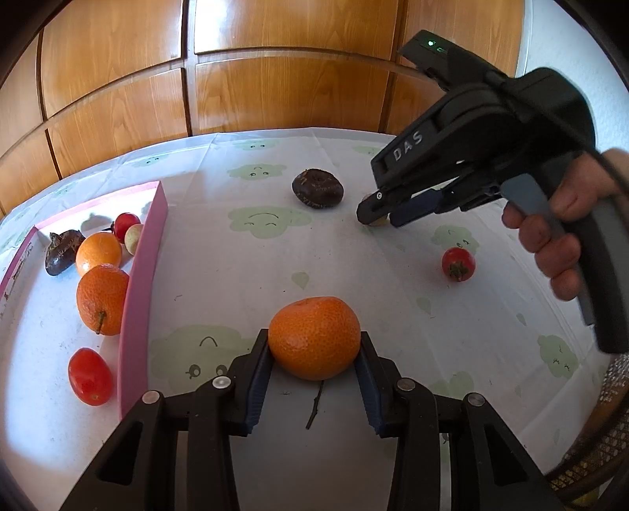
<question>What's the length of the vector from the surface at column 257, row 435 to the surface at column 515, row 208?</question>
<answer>roughly 0.167 m</answer>
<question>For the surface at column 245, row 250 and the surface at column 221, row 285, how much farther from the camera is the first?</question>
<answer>roughly 0.023 m</answer>
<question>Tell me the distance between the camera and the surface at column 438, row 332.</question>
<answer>roughly 0.134 m</answer>
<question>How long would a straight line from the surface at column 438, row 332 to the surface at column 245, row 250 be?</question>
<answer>roughly 0.142 m</answer>
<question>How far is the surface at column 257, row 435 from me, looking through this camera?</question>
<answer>roughly 0.088 m</answer>
